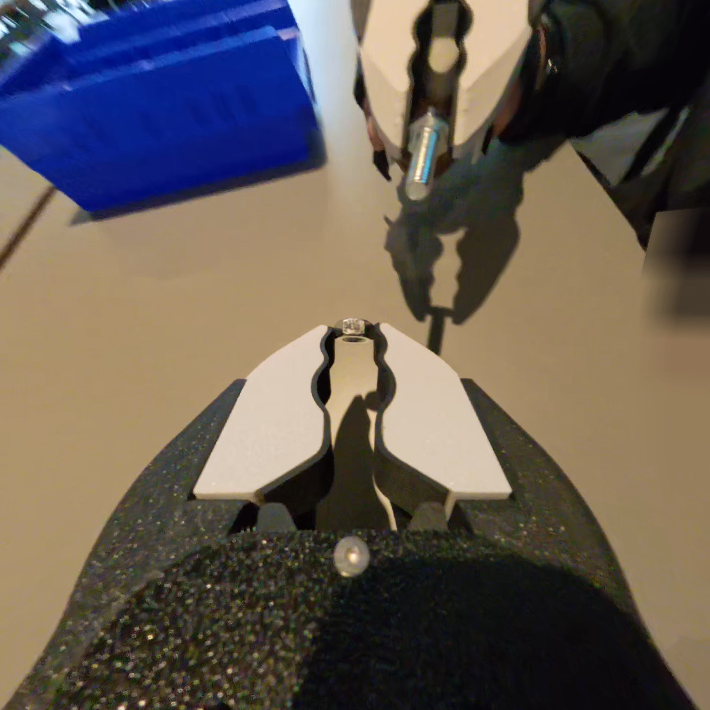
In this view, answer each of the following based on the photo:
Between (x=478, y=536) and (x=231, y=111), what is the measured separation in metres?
0.365

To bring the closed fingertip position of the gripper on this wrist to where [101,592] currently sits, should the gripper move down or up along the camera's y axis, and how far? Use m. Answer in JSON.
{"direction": "down", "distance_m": 0.048}

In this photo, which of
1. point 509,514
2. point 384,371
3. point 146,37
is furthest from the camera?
point 146,37

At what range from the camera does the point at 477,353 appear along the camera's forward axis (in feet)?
0.629

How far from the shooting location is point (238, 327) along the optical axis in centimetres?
23.1

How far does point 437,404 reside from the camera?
0.087 m

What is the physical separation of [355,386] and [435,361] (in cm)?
9.4

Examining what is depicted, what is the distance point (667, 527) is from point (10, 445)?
392mm

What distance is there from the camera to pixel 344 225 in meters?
0.269

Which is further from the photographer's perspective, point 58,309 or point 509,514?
point 58,309

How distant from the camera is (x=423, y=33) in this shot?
139 millimetres

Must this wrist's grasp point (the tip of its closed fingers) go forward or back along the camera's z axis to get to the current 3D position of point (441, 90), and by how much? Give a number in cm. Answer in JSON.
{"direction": "forward", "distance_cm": 2.9}

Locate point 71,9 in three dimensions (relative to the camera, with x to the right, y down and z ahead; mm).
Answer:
(-2715, -3318, 2857)

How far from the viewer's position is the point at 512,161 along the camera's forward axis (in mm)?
276

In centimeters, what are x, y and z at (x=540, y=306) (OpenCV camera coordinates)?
(12.5, -3.3, 20.1)

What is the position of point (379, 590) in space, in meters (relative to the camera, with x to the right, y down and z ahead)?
(0.004, 0.037, 0.046)

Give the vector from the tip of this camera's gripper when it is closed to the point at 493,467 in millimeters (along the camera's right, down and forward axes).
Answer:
(32, 36, -75)

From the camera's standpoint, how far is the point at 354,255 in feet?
0.819

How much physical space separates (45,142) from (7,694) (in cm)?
39.7

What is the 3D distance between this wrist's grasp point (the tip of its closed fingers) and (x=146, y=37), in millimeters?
503

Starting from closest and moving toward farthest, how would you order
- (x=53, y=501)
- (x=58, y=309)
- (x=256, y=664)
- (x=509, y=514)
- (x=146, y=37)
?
1. (x=256, y=664)
2. (x=509, y=514)
3. (x=53, y=501)
4. (x=58, y=309)
5. (x=146, y=37)

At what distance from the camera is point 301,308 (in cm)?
23.1

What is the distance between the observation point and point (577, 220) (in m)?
0.231

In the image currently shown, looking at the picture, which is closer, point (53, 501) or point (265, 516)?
point (265, 516)

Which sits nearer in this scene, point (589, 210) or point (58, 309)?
point (589, 210)

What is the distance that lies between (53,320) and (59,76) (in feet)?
1.035

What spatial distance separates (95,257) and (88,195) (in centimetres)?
8.5
